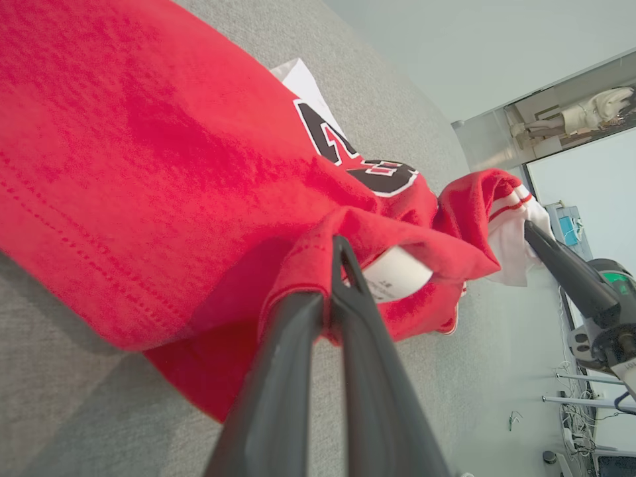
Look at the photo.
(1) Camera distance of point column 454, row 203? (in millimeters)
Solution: 217 mm or so.
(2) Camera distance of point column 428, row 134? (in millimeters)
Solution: 421 mm or so.
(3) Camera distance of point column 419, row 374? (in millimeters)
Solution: 258 mm or so.
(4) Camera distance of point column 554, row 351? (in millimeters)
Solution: 2390 mm or so.
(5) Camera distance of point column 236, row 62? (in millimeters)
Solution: 133 mm or so.
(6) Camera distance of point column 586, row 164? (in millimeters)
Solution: 2927 mm or so.
